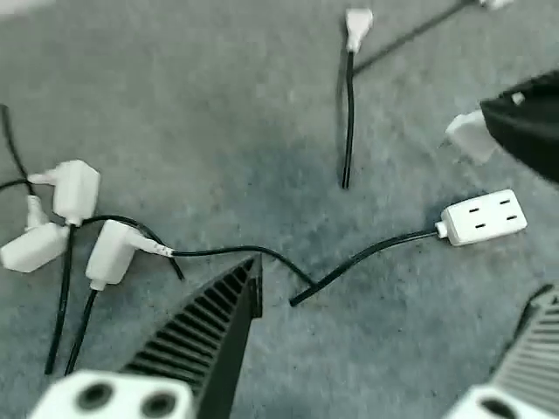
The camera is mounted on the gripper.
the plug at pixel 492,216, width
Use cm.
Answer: 2.9 cm.
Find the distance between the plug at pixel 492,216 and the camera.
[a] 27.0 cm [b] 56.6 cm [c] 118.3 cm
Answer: [a] 27.0 cm
